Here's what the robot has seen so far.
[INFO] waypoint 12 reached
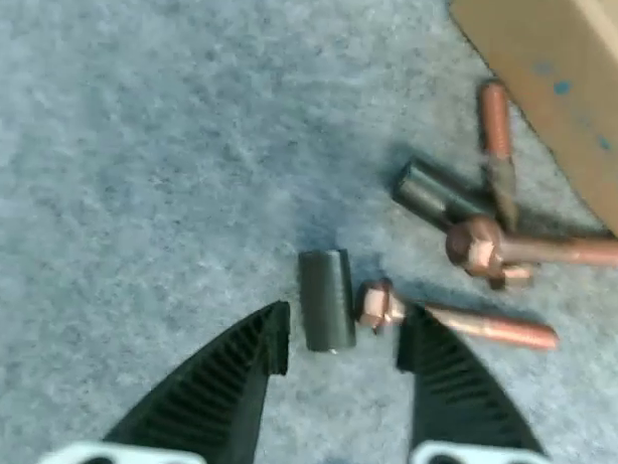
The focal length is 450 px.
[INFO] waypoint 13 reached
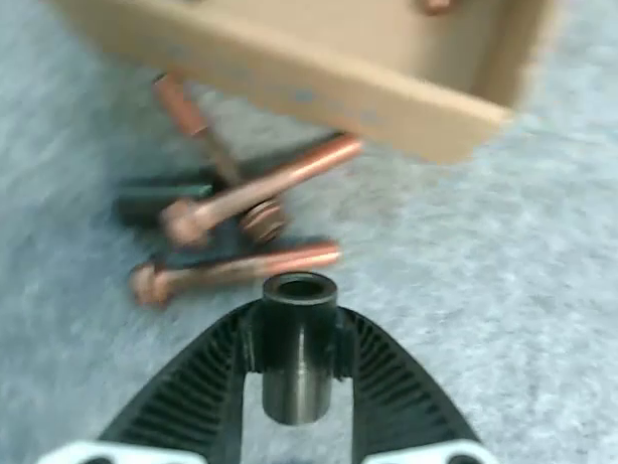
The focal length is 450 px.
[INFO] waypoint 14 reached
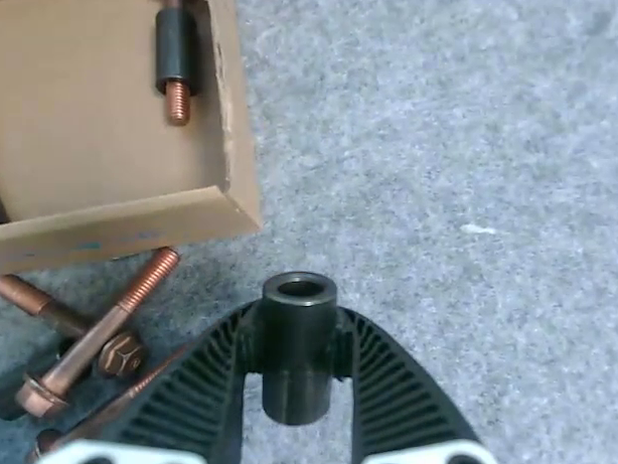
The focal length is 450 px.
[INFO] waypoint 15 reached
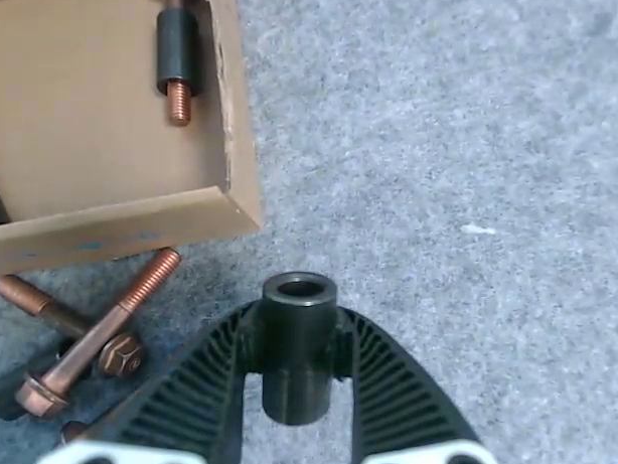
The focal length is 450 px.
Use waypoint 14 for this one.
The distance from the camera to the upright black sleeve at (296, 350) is 11.1 cm.
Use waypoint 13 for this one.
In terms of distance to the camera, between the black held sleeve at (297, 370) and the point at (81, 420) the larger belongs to the point at (81, 420).
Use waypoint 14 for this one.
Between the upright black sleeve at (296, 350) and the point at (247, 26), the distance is 16.5 cm.
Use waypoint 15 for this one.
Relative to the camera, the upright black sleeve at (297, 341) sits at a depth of 11.1 cm.
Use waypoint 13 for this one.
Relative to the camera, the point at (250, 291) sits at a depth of 17.3 cm.
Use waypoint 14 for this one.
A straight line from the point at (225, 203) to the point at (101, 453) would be 9.0 cm long.
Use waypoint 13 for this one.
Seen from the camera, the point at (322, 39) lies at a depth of 17.9 cm.
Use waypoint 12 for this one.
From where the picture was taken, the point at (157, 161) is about 16.5 cm away.
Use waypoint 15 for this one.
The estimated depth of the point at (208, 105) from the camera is 20.7 cm.
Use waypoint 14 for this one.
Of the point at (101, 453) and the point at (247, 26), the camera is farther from the point at (247, 26).
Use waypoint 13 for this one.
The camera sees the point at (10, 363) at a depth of 17.4 cm.
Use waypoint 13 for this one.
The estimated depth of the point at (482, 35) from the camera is 17.5 cm.
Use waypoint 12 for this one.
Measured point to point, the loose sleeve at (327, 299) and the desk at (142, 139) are 8.7 cm apart.
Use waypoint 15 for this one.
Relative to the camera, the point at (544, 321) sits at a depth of 16.9 cm.
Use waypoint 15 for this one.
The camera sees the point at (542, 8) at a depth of 19.4 cm.
